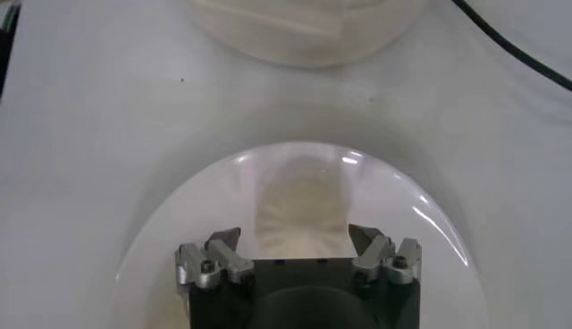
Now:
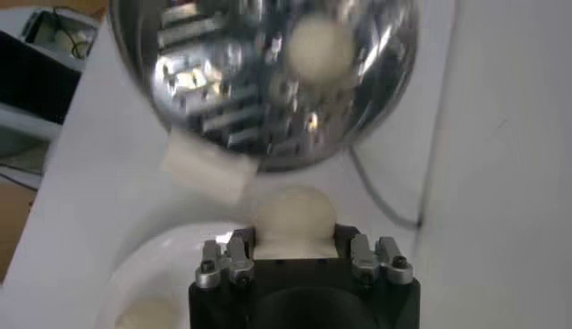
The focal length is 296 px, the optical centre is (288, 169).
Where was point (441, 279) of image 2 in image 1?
out of view
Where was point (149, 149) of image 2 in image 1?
[150, 60]
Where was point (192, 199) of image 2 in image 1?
[230, 124]
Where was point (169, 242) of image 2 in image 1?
[206, 190]
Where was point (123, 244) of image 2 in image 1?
[136, 210]
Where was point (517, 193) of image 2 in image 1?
out of view
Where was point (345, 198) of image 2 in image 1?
[463, 85]
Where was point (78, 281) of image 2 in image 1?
[76, 279]
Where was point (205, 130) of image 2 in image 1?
out of view
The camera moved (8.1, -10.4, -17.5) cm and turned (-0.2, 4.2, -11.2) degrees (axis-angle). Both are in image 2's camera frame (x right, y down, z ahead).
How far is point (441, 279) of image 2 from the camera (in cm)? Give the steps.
In image 1: out of view, so can't triangulate
Depth by eye ~ 43.4 cm
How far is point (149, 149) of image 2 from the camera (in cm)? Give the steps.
In image 1: (150, 60)
Lens distortion: small
Without the rotation = (150, 60) rotated by (0.2, -4.2, 11.2) degrees = (148, 27)
Disparity in y = 27 - 149 = -122 px
Pixels from centre = 27 - 169 = -142 px
Depth = (focal length * move down - pixels from centre * move ahead) / disparity = (296 * (-10.4) - (-142) * (-17.5)) / (-122) = (-3078.4 - 2485) / (-122) = -5563.4 / (-122) = 45.6 cm
